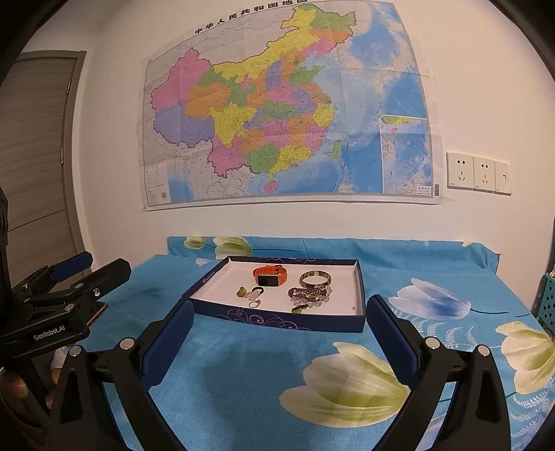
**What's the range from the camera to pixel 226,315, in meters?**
0.316 m

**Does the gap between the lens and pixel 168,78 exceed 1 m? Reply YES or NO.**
NO

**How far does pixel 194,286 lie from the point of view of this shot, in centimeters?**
37.3 cm

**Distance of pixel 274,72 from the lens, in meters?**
0.423 m

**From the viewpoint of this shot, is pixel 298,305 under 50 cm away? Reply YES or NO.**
YES

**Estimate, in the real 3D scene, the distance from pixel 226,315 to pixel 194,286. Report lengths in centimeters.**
10.0 cm

